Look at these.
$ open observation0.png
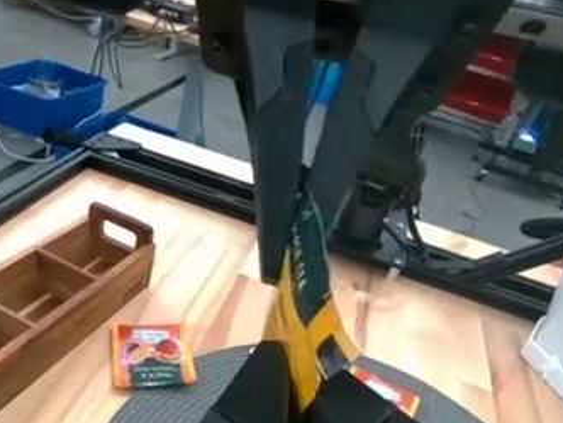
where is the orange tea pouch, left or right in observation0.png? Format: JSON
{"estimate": "left"}

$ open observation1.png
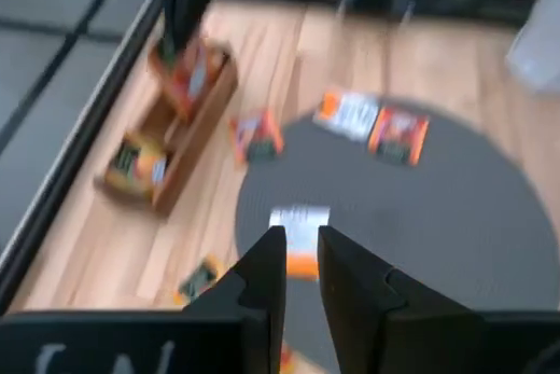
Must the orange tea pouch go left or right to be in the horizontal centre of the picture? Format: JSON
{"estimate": "left"}

